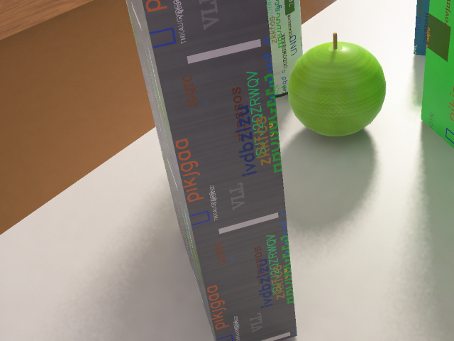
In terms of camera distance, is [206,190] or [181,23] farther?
[206,190]

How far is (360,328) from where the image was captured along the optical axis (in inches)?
11.29

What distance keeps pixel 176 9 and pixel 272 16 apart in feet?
0.81

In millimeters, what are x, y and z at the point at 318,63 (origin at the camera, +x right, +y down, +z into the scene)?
(56, -66, 380)

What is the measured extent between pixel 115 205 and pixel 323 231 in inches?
5.14

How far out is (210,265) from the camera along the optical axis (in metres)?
0.25

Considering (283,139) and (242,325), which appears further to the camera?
(283,139)

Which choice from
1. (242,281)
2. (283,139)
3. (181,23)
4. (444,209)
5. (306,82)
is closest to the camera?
(181,23)

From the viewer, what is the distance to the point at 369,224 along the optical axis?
0.34 m

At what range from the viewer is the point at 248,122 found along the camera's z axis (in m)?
0.21

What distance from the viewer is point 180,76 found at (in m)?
0.20

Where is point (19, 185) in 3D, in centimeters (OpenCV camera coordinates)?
(-57.7, 4.2, 170.5)

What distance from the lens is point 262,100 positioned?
0.21 m

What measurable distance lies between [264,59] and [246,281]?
10.1cm

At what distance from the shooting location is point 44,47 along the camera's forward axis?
2.43m

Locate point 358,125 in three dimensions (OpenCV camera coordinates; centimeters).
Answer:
(8.3, -2.8, 38.7)

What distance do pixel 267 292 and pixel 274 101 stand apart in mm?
93

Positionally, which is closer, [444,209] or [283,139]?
[444,209]

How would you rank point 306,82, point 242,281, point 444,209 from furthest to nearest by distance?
point 306,82, point 444,209, point 242,281

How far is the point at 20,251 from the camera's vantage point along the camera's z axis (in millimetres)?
360

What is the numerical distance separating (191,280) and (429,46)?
0.20m

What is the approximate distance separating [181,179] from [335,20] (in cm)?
38.0

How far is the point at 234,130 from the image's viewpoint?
0.21 m
